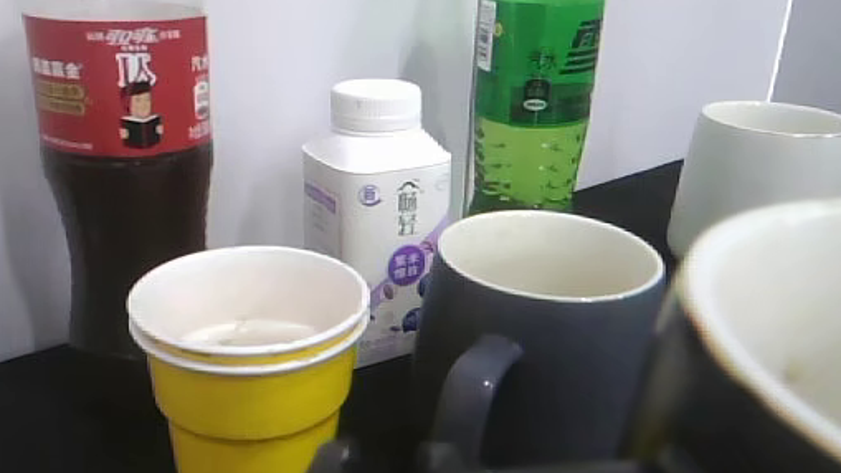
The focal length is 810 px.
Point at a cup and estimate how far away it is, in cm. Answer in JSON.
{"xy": [247, 334], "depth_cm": 28.0}
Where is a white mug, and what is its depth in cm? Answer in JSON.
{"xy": [757, 152], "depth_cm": 43.9}
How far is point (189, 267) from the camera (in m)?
0.270
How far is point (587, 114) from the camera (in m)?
0.420
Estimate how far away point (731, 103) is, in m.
0.499
